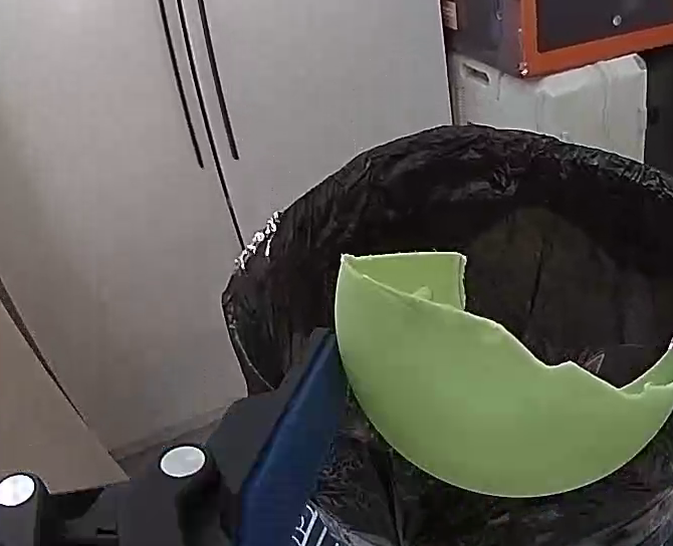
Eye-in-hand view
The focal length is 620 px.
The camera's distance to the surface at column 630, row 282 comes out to 14 inches.
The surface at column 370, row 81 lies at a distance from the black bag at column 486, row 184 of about 33 inches.
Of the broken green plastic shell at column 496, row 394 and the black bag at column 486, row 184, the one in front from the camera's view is the broken green plastic shell.
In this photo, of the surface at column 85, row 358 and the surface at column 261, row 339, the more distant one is the surface at column 85, row 358.
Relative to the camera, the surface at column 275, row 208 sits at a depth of 48 inches.
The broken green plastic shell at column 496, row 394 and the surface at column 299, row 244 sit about 10 inches from each other.
